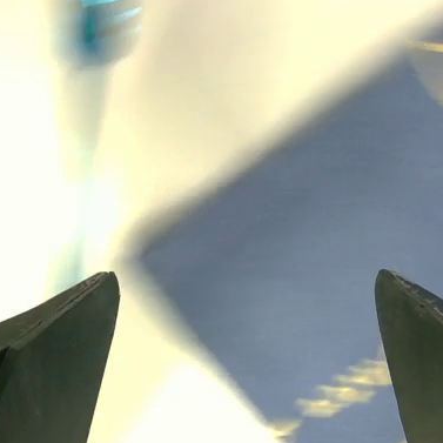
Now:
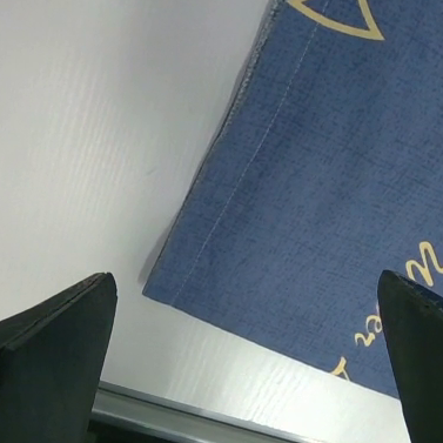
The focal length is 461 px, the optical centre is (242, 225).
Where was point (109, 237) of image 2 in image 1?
hidden
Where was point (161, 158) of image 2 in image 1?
hidden
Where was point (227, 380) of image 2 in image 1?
out of view
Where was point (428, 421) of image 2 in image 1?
on the gripper
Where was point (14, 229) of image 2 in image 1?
out of view
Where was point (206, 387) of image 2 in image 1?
out of view
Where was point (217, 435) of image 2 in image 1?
out of view
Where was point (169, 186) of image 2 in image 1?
hidden
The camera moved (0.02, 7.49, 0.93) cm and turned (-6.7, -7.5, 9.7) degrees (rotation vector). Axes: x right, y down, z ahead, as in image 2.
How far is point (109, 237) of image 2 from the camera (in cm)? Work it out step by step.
Same point in image 1: hidden, so can't triangulate
Estimated depth ≈ 27.7 cm
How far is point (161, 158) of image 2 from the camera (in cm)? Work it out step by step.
Same point in image 1: hidden, so can't triangulate
Estimated depth ≈ 25.7 cm
